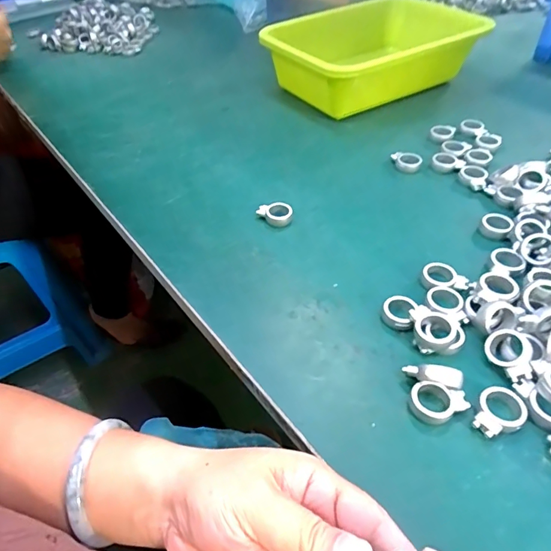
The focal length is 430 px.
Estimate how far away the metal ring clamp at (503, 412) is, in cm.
26.2
